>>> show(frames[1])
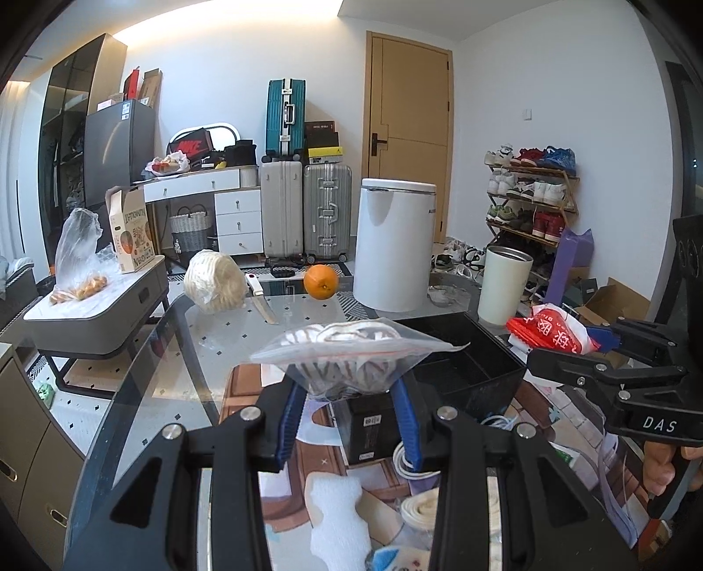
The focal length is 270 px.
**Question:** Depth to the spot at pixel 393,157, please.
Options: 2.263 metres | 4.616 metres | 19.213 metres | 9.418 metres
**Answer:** 2.263 metres

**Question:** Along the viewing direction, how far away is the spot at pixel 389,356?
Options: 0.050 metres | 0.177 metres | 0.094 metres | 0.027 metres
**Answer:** 0.094 metres

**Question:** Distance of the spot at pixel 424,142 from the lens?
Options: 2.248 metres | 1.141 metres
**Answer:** 2.248 metres

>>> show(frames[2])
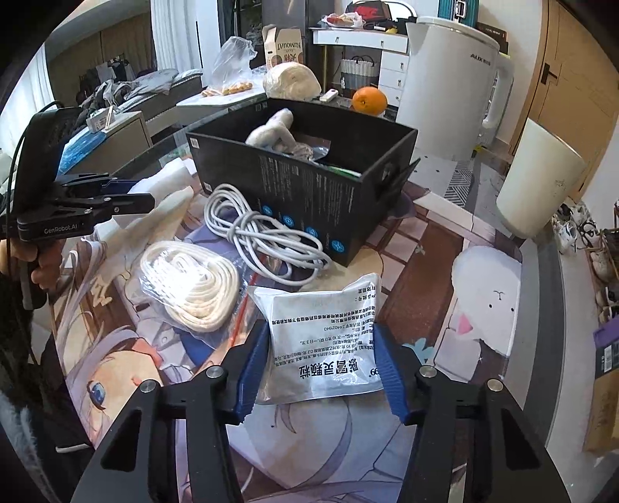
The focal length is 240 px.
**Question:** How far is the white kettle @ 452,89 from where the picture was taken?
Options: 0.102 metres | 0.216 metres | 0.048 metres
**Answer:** 0.216 metres

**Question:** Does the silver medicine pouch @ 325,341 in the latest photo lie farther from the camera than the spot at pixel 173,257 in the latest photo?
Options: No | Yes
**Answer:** No

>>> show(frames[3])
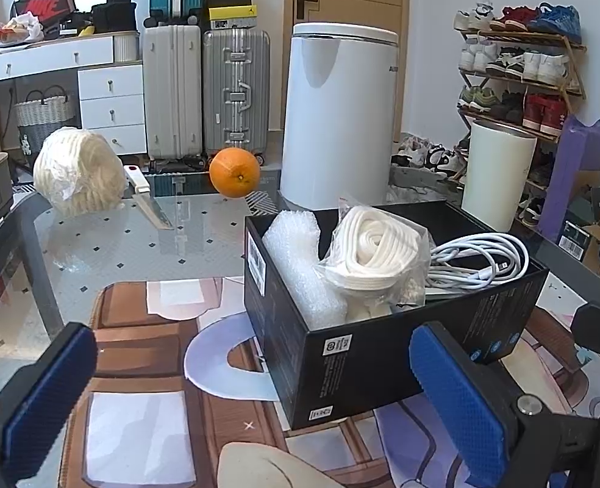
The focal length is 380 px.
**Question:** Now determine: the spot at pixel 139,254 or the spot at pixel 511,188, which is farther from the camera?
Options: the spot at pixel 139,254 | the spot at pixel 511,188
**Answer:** the spot at pixel 511,188

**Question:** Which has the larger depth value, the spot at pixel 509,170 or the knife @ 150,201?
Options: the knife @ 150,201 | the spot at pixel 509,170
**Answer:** the knife @ 150,201

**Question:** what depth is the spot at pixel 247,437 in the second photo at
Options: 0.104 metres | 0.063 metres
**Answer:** 0.104 metres

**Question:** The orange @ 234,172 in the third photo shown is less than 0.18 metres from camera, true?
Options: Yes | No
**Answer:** No

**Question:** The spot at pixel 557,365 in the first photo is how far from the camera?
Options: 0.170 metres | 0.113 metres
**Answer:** 0.113 metres

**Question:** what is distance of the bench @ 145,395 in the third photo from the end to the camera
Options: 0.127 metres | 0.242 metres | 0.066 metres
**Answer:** 0.242 metres

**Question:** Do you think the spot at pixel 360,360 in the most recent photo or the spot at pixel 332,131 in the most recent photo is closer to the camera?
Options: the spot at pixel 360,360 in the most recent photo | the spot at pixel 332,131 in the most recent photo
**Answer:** the spot at pixel 360,360 in the most recent photo

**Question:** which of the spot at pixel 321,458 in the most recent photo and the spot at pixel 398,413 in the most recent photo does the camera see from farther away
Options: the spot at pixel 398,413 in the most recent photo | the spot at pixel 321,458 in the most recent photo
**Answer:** the spot at pixel 398,413 in the most recent photo

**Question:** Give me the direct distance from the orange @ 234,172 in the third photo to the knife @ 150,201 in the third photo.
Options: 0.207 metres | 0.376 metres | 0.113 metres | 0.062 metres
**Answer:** 0.113 metres

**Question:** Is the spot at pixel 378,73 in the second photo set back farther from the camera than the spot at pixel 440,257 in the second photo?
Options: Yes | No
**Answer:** Yes

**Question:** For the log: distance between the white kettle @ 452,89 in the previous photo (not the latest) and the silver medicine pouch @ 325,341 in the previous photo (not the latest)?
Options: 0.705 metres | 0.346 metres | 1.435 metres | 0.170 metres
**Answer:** 0.346 metres

